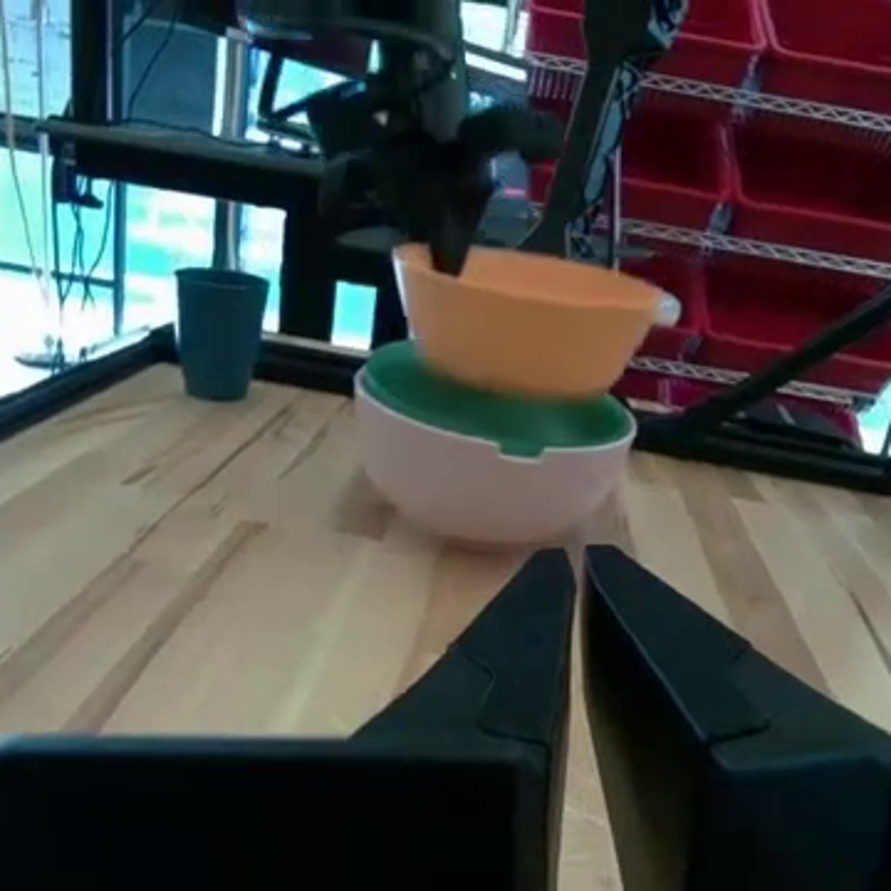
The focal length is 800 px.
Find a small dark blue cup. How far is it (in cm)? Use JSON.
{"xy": [221, 335], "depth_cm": 68.5}
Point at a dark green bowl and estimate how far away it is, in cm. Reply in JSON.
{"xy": [498, 409], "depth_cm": 48.0}
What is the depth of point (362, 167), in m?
0.547
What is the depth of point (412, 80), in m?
0.486
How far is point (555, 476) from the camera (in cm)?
46.1
